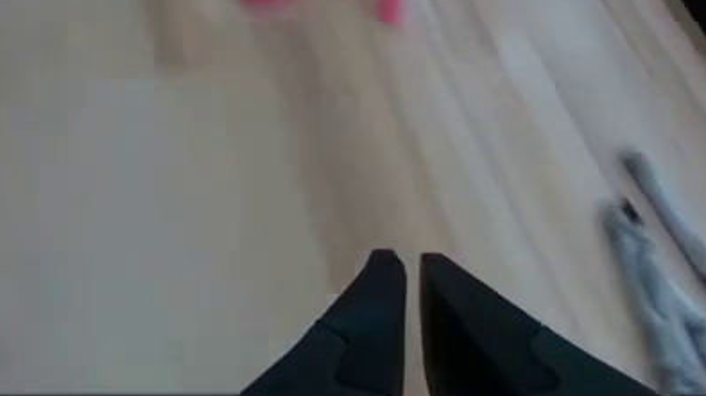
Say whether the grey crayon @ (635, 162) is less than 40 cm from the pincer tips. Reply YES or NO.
YES
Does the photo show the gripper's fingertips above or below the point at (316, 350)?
above
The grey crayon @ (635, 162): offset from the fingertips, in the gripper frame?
right by 11.7 cm, down by 3.4 cm and forward by 16.3 cm
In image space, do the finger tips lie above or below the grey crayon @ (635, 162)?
below
